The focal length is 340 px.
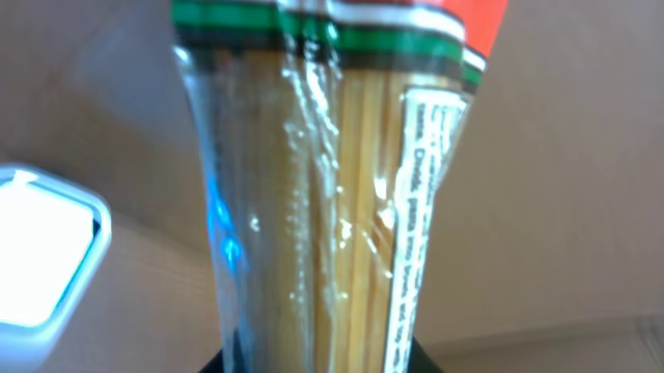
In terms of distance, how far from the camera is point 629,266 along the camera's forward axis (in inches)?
17.61

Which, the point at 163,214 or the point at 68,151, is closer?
the point at 68,151

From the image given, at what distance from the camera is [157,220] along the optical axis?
39.2 cm

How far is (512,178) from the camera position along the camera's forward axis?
1.103 ft

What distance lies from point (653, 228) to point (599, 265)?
0.087 meters

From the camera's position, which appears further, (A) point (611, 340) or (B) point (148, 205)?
(A) point (611, 340)

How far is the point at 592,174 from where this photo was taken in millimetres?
326

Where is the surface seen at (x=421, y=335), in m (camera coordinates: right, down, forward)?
(0.184, 0.298, 0.664)

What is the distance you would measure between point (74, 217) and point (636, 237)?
1.925ft

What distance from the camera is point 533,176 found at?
332 millimetres

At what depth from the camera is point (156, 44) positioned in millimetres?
244

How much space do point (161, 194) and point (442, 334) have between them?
0.568 m

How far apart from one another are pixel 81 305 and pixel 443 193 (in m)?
0.369

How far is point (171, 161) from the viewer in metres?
0.339

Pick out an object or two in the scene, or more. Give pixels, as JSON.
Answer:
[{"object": "pasta pack", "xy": [322, 207]}]

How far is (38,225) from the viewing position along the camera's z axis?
0.243 metres

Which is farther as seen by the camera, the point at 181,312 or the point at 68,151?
the point at 181,312

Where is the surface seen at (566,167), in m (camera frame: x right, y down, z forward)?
(0.229, -0.017, 0.321)
